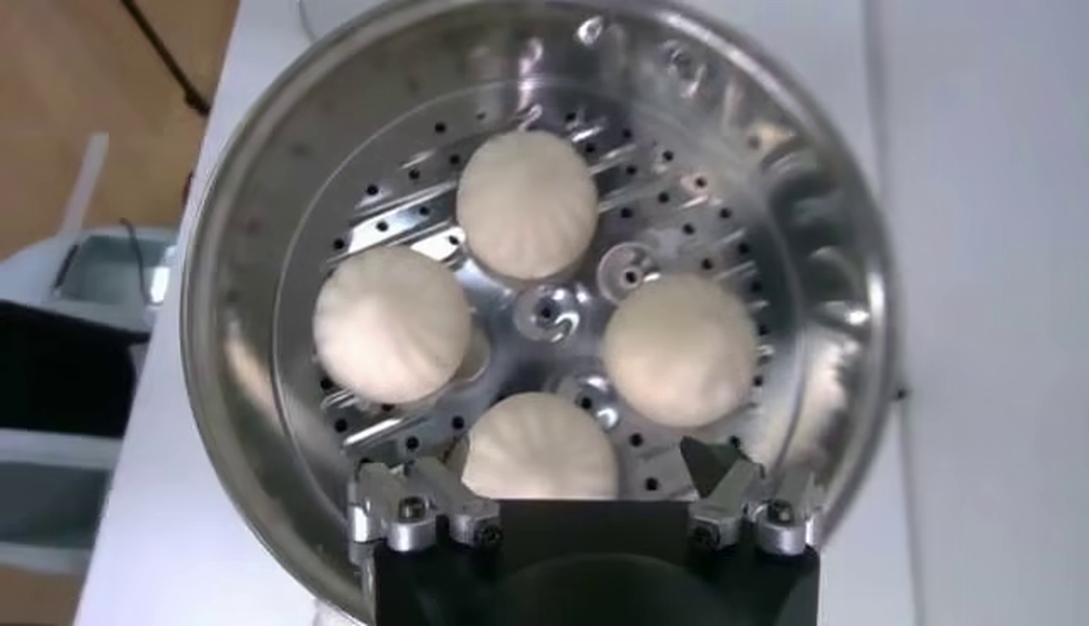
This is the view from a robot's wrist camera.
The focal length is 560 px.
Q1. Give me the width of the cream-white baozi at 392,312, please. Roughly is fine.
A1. 3 inches.

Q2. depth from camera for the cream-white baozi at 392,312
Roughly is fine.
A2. 10 inches.

